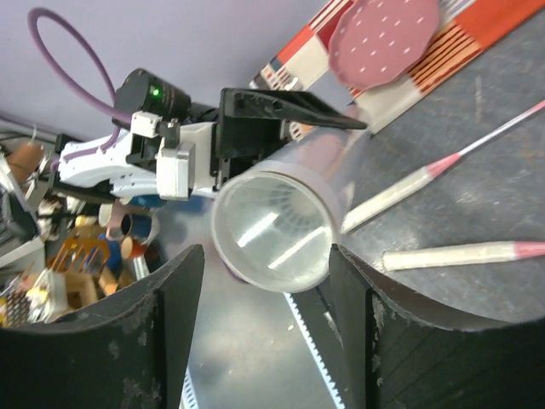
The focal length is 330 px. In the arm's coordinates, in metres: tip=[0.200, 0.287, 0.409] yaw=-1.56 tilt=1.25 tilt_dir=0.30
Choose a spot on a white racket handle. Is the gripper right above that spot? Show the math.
White racket handle: pixel (498, 251)
Where the gripper would land: (463, 281)
Error right in the image ≈ 0.048 m
Error up in the image ≈ 0.033 m
Image right, in the arm's axes = (cos(yaw), sin(yaw)) = (cos(-1.56), sin(-1.56)) = (0.011, -1.000)
Image up, in the arm's axes = (-sin(yaw), cos(yaw)) = (1.000, 0.011)
Move = error right × image right + error up × image up = 0.048 × (0.011, -1.000) + 0.033 × (1.000, 0.011) = (0.034, -0.048) m
New position = tip + move = (0.200, 0.287) + (0.034, -0.048) = (0.234, 0.239) m
Length of the move = √(0.034² + (-0.048)²) = 0.059 m
Lined up (within 0.02 m)? 0.059 ≥ 0.02, so no
